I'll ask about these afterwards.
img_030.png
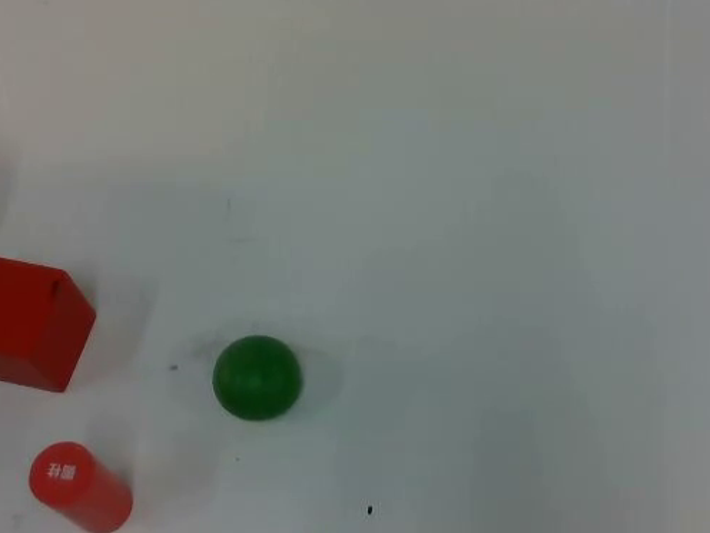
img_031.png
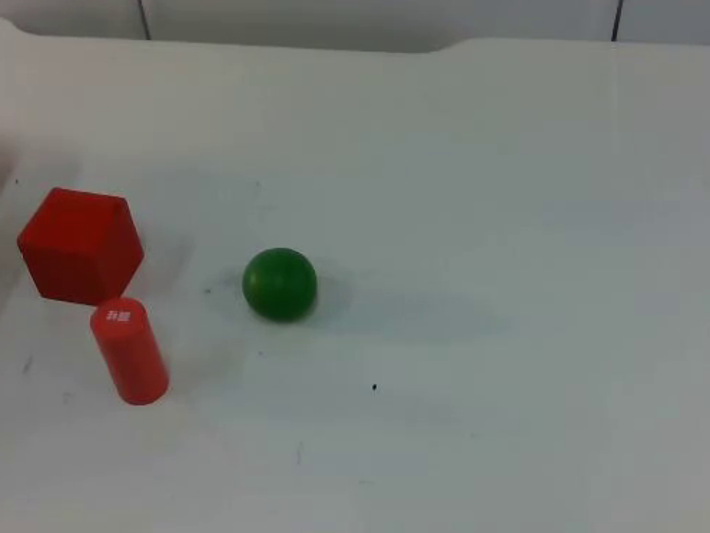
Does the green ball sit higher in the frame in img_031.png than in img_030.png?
yes
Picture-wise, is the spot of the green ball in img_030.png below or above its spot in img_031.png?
below
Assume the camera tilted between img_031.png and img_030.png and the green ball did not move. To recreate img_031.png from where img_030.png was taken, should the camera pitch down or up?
down
